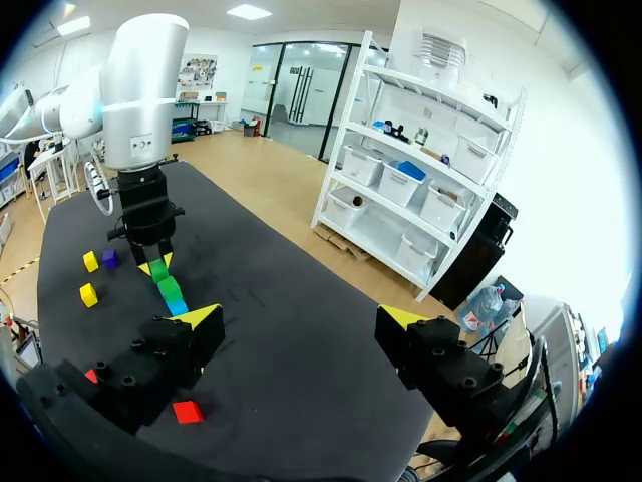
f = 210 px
Measured from the camera, the surface at x=322, y=166 is 11 feet away.
The surface at x=204, y=78 lies at roughly 10 feet from the camera.
The distance from the camera to the surface at x=226, y=130 is 13 feet.
Taking depth into account, the surface at x=322, y=166 and the surface at x=250, y=347 are 11 feet apart.
